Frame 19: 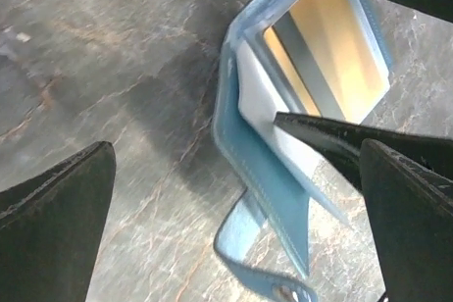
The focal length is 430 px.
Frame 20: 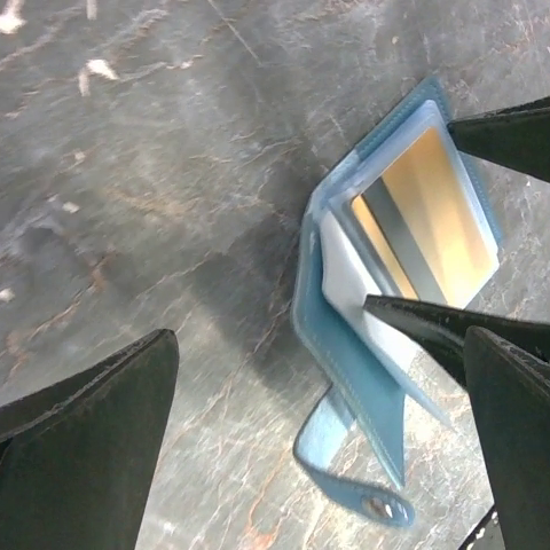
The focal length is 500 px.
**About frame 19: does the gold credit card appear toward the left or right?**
Right.

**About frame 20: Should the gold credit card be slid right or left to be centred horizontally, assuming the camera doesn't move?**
Left.

